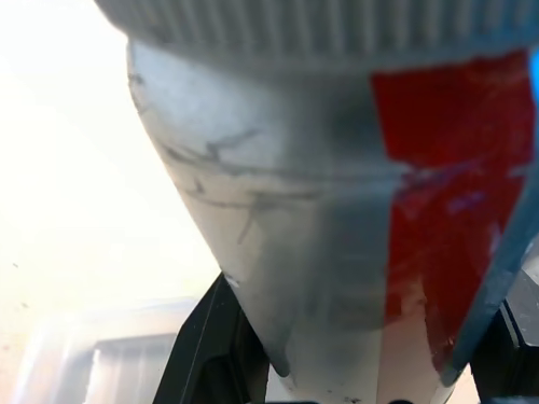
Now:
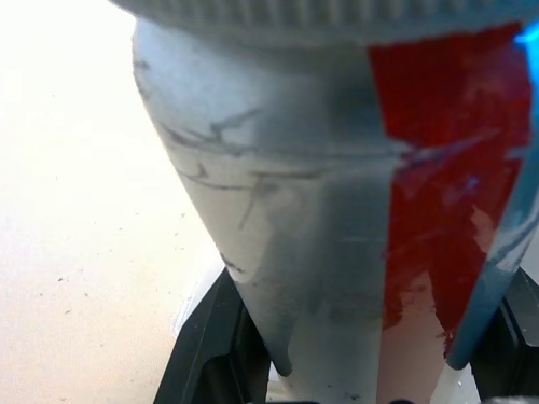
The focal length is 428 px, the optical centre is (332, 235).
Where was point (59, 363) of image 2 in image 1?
out of view
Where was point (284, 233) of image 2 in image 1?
moved
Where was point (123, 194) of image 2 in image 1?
out of view
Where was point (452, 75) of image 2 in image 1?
on the gripper
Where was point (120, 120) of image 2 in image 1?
out of view
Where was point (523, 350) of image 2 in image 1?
on the gripper
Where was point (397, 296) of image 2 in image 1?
on the gripper
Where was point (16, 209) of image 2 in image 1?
out of view
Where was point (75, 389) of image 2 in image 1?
out of view
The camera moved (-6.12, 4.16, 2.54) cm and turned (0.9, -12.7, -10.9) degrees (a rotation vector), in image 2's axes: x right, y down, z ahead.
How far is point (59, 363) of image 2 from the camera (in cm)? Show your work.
Same point in image 1: out of view, so can't triangulate
Depth ≈ 20.5 cm
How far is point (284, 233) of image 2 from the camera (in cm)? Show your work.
Same point in image 1: it moved, so can't triangulate
Depth ≈ 5.9 cm
